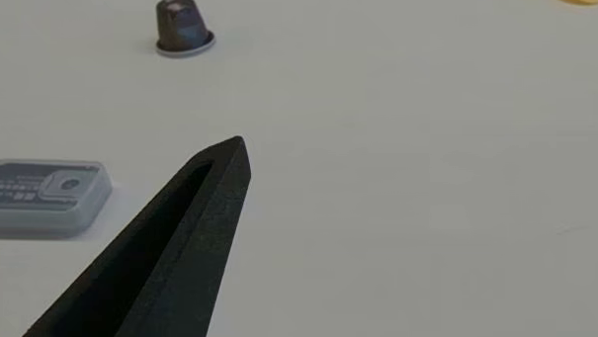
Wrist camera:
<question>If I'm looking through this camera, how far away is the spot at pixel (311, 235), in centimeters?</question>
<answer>32.7 centimeters.</answer>
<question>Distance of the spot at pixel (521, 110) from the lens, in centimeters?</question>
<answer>37.4 centimeters.</answer>
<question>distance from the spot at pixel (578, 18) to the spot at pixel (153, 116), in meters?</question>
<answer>0.305 meters.</answer>
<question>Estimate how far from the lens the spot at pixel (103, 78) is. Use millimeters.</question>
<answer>461 millimeters.</answer>
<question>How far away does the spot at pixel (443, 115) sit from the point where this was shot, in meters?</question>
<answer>0.381 meters.</answer>
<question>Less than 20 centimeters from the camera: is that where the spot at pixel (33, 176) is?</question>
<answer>No.</answer>
